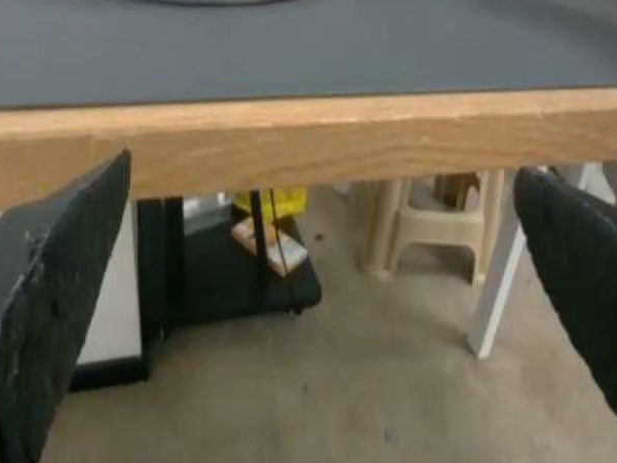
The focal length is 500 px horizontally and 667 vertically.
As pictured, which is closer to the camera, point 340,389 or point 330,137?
point 330,137

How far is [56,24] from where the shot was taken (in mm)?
250

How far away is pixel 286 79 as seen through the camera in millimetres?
230

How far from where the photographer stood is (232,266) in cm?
130.7

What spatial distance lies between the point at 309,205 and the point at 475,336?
25.20 inches

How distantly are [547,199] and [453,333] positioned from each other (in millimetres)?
1278

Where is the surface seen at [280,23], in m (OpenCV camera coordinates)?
(-0.016, -0.092, 0.286)

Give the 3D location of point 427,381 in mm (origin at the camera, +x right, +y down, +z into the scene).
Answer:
(281, 263, 1215)

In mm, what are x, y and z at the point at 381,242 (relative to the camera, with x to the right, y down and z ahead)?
(208, 22, 1447)

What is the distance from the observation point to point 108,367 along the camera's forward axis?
1.083 metres

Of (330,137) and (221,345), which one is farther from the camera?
(221,345)

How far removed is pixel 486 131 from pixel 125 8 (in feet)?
0.662

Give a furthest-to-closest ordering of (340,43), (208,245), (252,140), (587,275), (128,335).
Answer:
(208,245) → (128,335) → (340,43) → (252,140) → (587,275)

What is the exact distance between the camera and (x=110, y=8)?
10.73 inches

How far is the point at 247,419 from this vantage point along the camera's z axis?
1.087 m

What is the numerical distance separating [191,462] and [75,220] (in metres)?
0.986

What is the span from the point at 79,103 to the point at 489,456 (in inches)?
42.98

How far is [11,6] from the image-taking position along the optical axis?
26.2 cm

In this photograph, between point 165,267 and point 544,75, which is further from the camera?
point 165,267

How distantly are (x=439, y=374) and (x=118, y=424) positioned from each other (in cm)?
73.8

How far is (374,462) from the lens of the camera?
1.053 metres

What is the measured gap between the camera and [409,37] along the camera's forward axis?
0.963 feet

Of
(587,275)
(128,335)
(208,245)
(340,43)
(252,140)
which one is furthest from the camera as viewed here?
(208,245)
